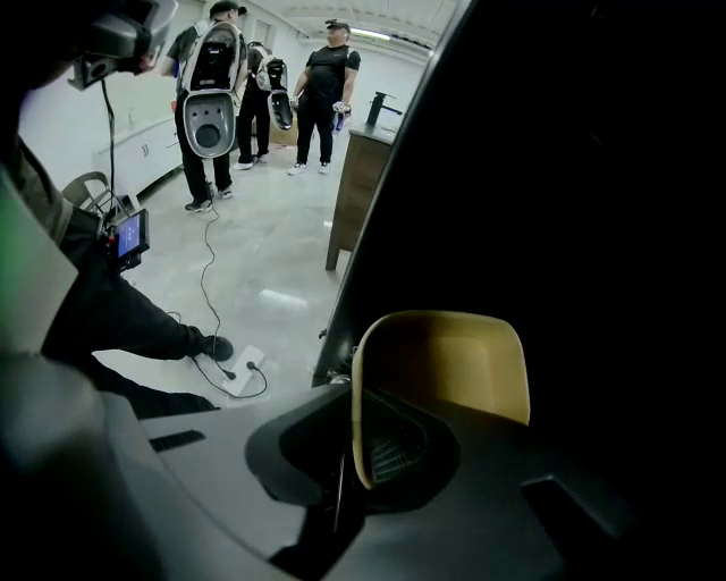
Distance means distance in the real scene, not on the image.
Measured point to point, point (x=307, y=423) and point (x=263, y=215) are 57.5 in apart.
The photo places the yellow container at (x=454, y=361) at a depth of 5.7 in.
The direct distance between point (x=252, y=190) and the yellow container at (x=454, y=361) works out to 73.8 in.
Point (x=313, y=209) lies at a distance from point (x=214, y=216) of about 31.3 in.
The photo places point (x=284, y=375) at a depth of 27.3 in.
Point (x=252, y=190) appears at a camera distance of 50.2 in.
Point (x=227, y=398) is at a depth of 21.9 in.
